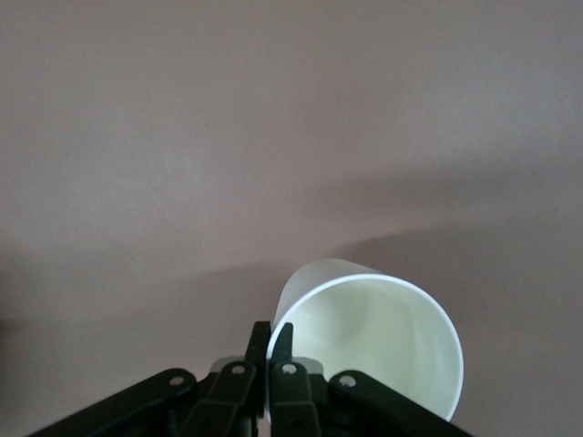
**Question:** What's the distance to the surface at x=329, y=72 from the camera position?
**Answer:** 26.8 centimetres

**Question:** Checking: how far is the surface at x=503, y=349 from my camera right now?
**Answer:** 28.9 centimetres

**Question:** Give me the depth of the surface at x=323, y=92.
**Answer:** 27.0 centimetres

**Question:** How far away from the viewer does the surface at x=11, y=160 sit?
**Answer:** 27.8 centimetres

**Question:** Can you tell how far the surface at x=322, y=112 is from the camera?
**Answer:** 27.1 centimetres

